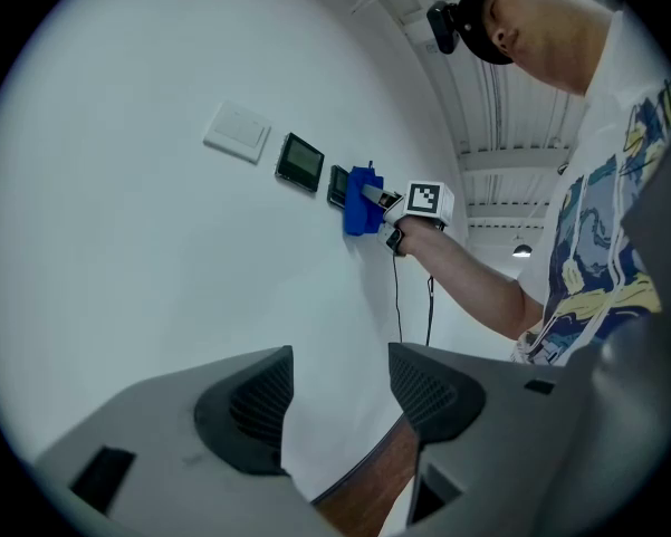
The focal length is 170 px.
Work out how far pixel (202, 236) is from the cloth @ (363, 210). (in cm) A rough figure will do. Don't use digits. Thirty-one centimetres
Estimate how far from the lens the cloth @ (363, 210) is. (in cm) A rough figure will do. Don't use digits. Thirty-six centimetres
Is pixel (382, 157) or pixel (202, 236) the nearer one? Pixel (202, 236)
Depth of pixel (253, 221) from the viewer? (in cm) A rough figure will do. Don't use digits. Twenty-four centimetres
i need the depth for pixel (370, 120)
(in cm) A rough figure will do. Don't use digits. Forty-one centimetres
For this photo, is pixel (304, 120) or pixel (239, 153) closer to the camera? Pixel (239, 153)
